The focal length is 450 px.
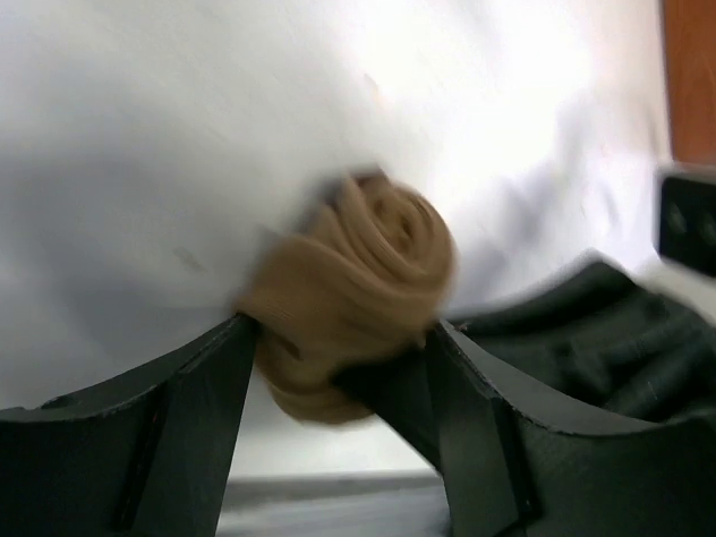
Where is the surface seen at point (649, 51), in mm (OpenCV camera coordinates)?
(174, -130, 264)

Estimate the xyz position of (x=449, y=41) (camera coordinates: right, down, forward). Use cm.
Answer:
(3.4, -8.4, 16.4)

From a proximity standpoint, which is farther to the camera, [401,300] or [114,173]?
[401,300]

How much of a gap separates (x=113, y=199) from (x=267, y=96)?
2.03 inches

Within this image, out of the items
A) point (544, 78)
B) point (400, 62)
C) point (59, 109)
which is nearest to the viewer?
point (59, 109)

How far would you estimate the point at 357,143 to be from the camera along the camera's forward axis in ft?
0.515

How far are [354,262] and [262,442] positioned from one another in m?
0.105

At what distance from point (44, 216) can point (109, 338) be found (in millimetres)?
40

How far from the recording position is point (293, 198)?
15.0 cm

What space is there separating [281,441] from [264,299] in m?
0.089

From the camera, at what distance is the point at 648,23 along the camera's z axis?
24.9 centimetres

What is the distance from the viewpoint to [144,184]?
118mm

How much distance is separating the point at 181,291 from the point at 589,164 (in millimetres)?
254

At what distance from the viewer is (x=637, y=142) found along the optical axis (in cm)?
30.8

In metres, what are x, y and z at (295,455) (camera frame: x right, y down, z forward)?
(-0.030, 0.090, 0.211)

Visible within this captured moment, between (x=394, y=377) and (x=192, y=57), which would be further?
(x=394, y=377)

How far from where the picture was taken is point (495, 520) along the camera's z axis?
0.250 feet

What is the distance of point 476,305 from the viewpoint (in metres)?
0.260

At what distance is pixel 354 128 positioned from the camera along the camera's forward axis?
154 mm

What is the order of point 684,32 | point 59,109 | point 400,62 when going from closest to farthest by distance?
point 59,109 < point 400,62 < point 684,32

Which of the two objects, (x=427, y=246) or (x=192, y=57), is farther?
(x=427, y=246)

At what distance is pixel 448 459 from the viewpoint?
11.4 cm

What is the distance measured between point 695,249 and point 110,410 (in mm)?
212
